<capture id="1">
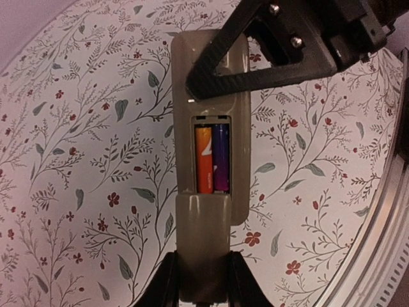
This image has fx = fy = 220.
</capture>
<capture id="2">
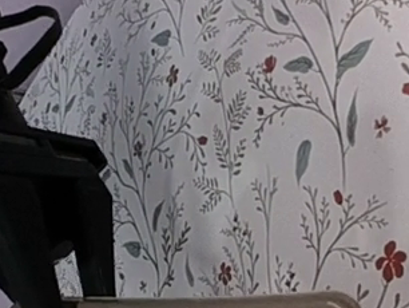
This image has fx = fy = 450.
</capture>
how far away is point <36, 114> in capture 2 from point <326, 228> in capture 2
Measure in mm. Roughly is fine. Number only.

561

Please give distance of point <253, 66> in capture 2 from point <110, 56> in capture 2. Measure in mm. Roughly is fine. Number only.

241

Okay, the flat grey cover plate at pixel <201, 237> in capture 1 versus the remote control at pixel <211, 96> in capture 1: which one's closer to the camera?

flat grey cover plate

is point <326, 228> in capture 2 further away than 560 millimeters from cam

No.

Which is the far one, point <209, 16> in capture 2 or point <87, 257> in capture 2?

point <209, 16> in capture 2

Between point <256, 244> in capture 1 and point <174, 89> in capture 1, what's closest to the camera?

point <174, 89> in capture 1

